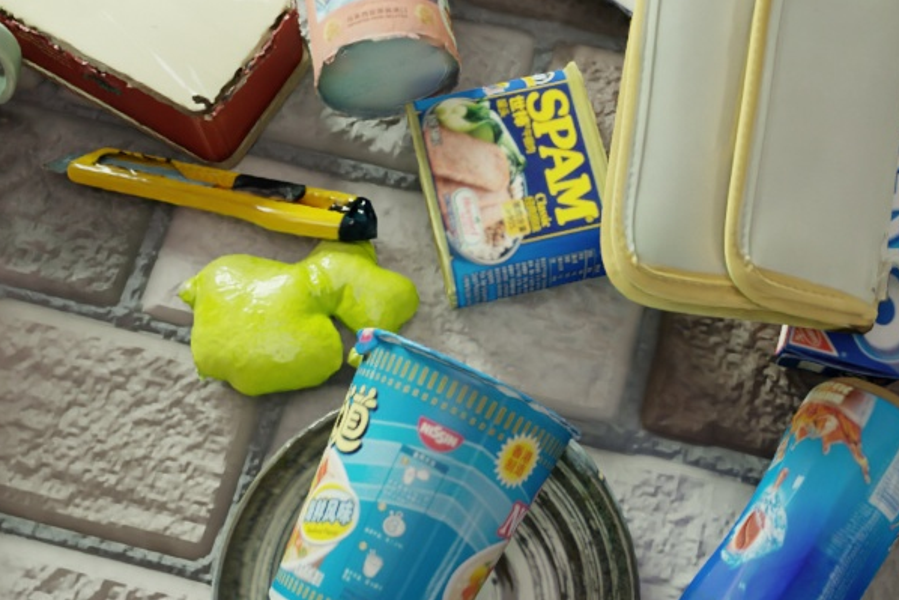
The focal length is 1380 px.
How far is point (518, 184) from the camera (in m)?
0.61
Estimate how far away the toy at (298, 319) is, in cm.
62.6
